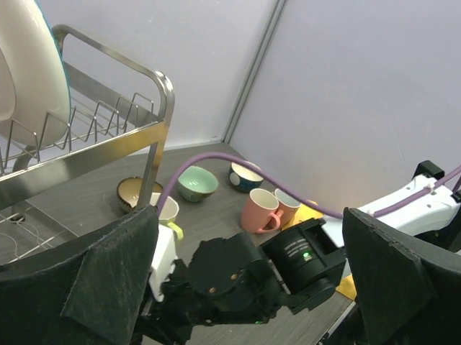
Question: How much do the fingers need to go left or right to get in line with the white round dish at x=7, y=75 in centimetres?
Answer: 20.5 to the left

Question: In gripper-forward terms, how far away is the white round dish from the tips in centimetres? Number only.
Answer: 14.7

